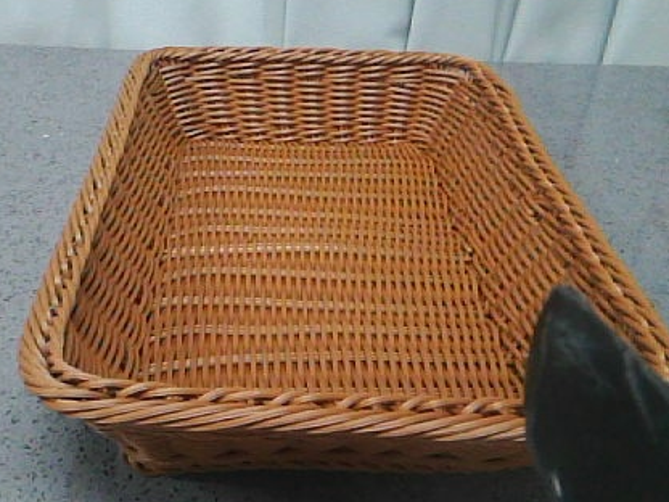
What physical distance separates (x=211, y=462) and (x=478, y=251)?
0.651 feet

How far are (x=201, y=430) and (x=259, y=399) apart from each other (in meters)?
0.02

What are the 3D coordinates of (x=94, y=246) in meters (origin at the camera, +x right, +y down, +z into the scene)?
(-0.103, -0.002, 0.332)

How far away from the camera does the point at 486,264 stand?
0.43m

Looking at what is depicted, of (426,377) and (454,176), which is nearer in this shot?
(426,377)

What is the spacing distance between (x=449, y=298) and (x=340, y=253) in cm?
6.5

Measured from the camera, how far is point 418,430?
0.866ft

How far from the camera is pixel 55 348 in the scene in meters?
0.27

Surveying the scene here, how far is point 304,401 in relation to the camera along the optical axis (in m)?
0.27

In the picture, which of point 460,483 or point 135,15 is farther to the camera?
point 135,15

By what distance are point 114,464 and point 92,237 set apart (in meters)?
0.09

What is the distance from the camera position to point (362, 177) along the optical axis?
0.51 metres

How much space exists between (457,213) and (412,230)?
0.03m

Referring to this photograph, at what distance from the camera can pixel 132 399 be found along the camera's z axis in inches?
10.08

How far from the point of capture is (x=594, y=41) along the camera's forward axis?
757mm

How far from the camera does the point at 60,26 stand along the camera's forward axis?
67.8 cm

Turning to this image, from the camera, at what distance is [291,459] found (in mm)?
305

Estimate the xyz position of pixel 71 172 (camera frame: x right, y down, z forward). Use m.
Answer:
(-0.172, -0.051, 0.504)

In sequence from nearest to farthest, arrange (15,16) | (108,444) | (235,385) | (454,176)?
(108,444)
(235,385)
(454,176)
(15,16)

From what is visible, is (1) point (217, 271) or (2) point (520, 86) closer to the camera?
(1) point (217, 271)

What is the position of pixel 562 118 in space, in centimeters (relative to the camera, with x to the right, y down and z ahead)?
(18.2, -10.7, 64.7)

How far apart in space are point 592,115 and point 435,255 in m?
0.28

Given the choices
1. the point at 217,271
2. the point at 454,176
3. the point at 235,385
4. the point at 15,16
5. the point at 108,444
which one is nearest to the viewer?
the point at 108,444
